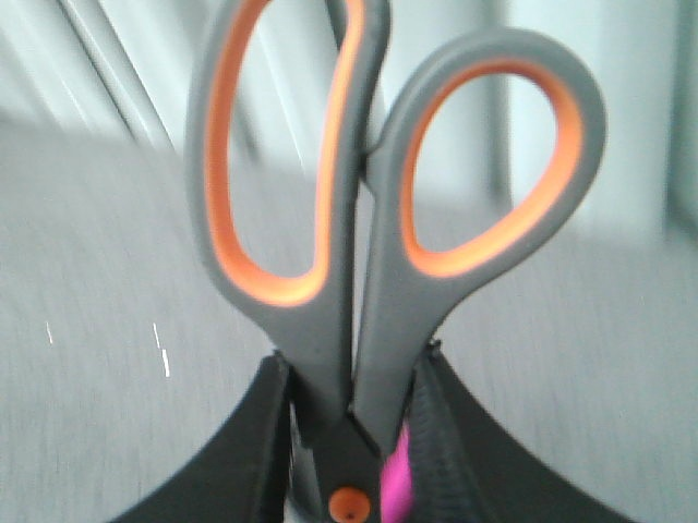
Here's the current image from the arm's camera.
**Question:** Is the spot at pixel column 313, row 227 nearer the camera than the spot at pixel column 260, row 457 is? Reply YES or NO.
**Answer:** NO

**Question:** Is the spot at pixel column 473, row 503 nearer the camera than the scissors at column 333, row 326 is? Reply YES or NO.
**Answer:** YES

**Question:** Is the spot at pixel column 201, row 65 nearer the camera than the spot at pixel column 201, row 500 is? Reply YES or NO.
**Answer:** NO

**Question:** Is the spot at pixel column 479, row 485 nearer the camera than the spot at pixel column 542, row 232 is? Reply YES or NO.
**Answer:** YES

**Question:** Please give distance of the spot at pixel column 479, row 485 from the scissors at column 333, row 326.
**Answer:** 0.047 m

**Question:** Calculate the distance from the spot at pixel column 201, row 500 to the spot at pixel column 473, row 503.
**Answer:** 0.032 m

